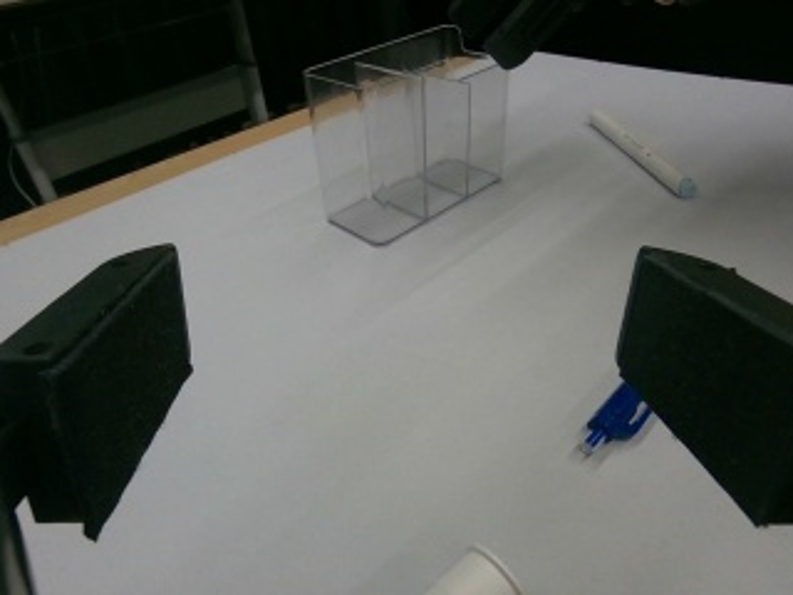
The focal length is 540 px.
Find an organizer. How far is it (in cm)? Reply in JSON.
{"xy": [410, 132], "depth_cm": 31.7}
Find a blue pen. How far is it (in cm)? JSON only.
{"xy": [615, 415], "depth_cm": 21.5}
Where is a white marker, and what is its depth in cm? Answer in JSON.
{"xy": [643, 154], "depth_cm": 38.7}
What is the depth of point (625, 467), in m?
0.20
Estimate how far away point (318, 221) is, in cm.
38.2
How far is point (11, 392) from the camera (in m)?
0.06
